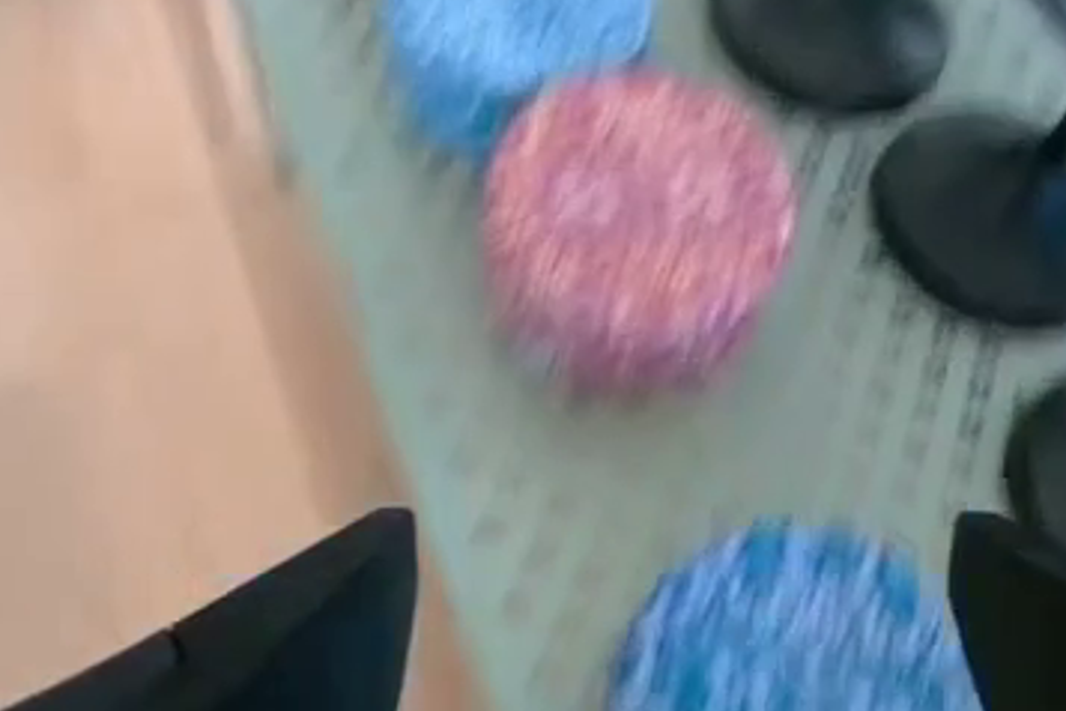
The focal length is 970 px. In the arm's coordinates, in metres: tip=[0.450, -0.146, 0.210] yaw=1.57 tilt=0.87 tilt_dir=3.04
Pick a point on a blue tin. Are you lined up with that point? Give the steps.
Blue tin: pixel (804, 709)
Going straight down, the gripper lands at: (633, 663)
Gap right in the picture: about 0.026 m
Gap up in the picture: about -0.008 m
Picture right, in the arm's axes = (cos(yaw), sin(yaw)) = (cos(1.57), sin(1.57)) = (0.001, 1.000)
Picture up, in the arm's axes = (-sin(yaw), cos(yaw)) = (-1.000, 0.001)
Move = gap right * picture right + gap up * picture up = 0.026 * (0.001, 1.000) + (-0.008) * (-1.000, 0.001) = (0.008, 0.026) m
New position = tip + move = (0.450, -0.146) + (0.008, 0.026) = (0.458, -0.120) m
Length of the move = sqrt(0.008^2 + 0.026^2) = 0.027 m
Lined up (within 0.02 m)? 0.027 >= 0.02, so no
